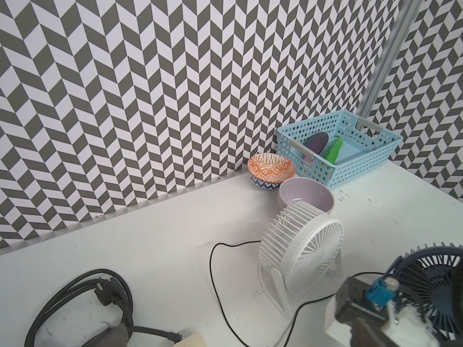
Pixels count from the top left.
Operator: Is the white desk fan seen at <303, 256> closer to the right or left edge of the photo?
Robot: Right.
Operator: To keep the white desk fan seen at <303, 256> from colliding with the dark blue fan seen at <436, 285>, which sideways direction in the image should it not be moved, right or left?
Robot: Right.
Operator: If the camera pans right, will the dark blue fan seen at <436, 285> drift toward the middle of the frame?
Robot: Yes.
